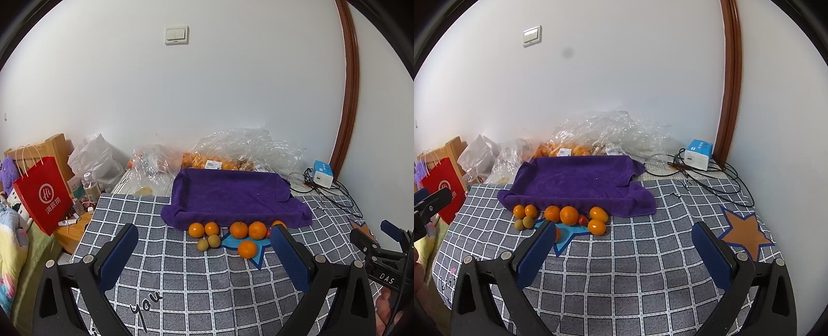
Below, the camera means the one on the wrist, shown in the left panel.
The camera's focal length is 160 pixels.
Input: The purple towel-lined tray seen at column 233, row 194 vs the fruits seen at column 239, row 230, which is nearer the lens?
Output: The fruits.
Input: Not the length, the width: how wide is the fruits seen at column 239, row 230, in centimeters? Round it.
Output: 4 centimeters.
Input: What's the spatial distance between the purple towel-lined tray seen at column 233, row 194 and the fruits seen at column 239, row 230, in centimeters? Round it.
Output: 15 centimeters.
